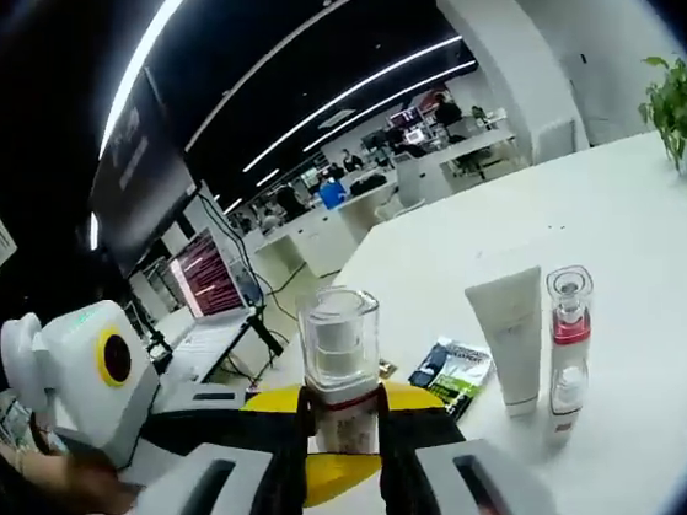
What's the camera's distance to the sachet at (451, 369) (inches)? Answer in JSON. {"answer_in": 12.9}
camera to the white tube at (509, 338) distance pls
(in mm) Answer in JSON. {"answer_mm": 173}
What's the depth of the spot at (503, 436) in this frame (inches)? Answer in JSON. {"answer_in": 7.7}
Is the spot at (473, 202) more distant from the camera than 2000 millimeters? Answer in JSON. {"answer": false}
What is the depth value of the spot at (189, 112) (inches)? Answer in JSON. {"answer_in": 93.3}
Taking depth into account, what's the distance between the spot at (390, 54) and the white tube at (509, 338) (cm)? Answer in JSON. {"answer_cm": 473.2}
